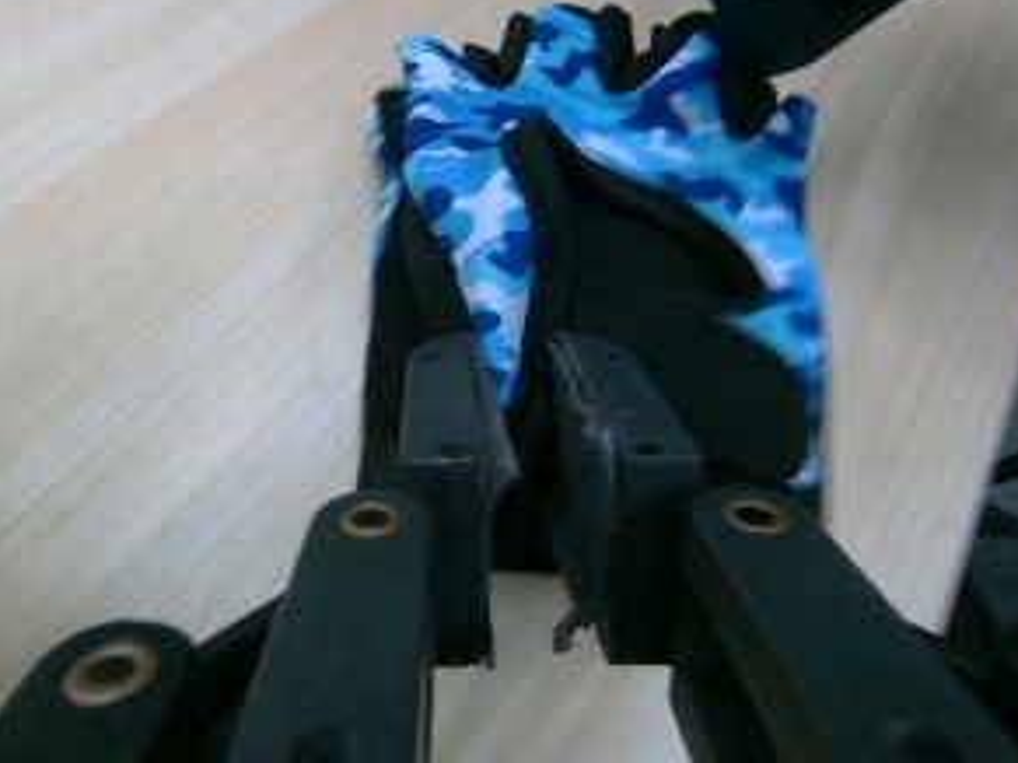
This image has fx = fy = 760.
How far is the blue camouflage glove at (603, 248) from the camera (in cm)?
14.7
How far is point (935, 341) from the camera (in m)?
0.169
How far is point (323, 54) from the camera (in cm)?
19.0
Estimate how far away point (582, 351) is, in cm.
9.2
